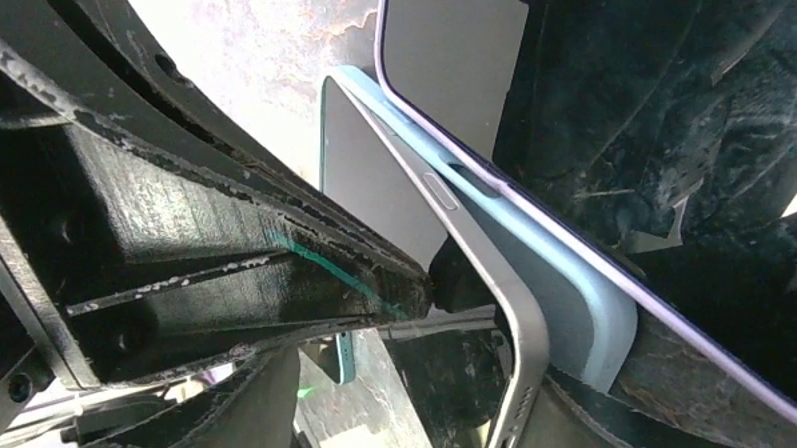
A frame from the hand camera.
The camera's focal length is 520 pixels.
Q1. If the image were cropped to keep only x >= width / 2, would the phone at (632, 98) be cut out?
A1. no

Q2. If you stood opposite the camera facing the lens, which side is the phone at (632, 98) on, left or right?
A2. left

